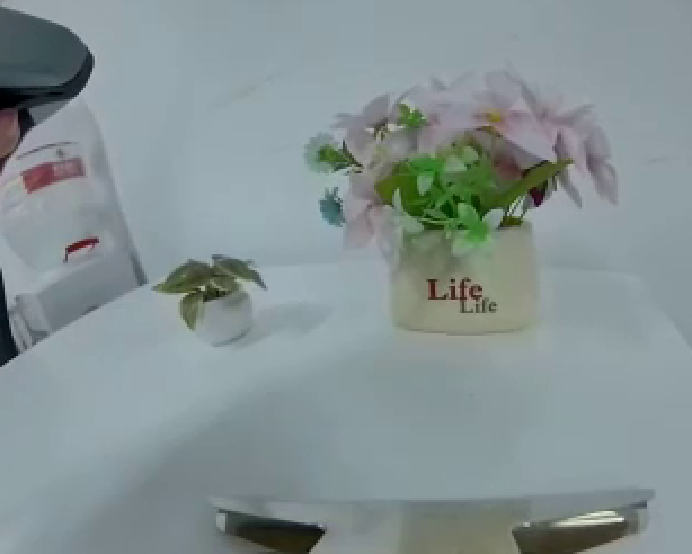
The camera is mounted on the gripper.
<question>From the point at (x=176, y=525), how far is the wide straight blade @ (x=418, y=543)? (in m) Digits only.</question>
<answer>0.119</answer>
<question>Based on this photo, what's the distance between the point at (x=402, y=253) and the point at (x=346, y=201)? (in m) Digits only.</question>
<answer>0.052</answer>
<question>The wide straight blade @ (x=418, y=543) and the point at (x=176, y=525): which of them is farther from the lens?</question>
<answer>point at (x=176, y=525)</answer>
